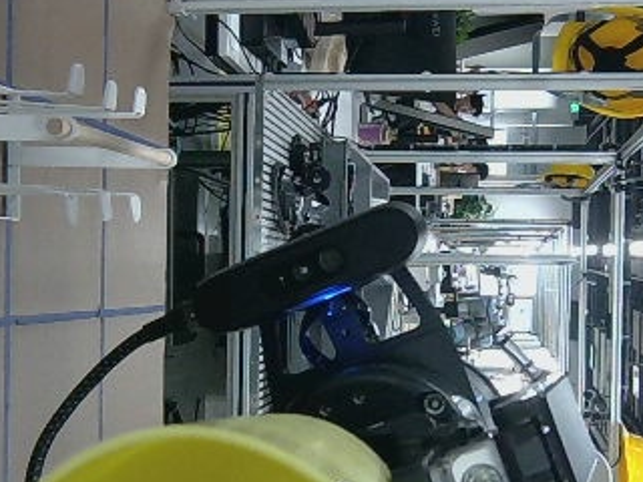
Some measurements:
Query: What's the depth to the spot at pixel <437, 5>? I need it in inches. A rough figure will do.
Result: 55
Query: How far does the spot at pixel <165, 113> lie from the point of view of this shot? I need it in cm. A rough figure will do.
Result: 144
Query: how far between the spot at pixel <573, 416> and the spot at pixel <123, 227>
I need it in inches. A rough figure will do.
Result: 42
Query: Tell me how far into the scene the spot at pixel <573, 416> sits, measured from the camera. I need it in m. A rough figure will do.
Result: 0.26
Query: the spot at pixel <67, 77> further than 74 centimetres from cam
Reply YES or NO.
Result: YES
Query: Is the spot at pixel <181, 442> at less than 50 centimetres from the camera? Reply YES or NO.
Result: YES
